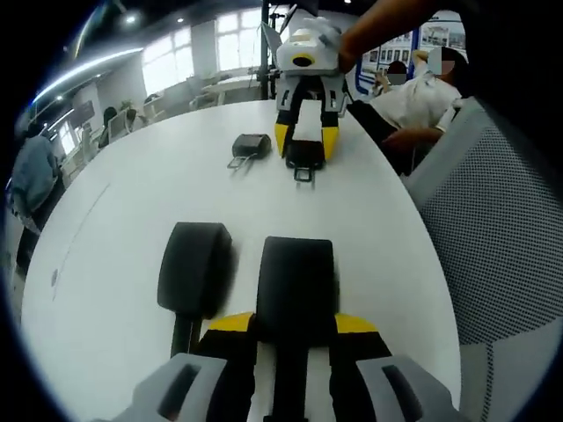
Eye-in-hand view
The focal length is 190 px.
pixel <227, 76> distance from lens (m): 2.962
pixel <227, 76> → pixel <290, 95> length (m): 4.372
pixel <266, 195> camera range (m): 0.207
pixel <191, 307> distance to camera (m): 0.107
